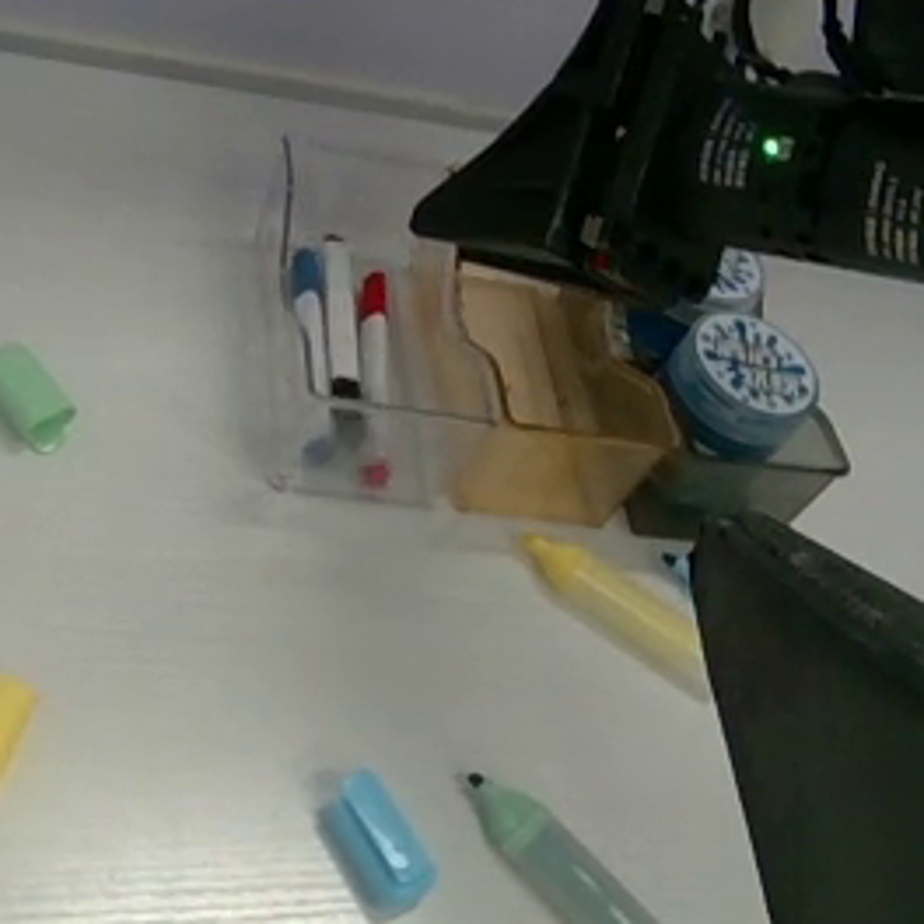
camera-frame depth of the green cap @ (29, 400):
21 inches
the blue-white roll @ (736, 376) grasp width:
2 inches
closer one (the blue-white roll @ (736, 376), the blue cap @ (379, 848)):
the blue cap
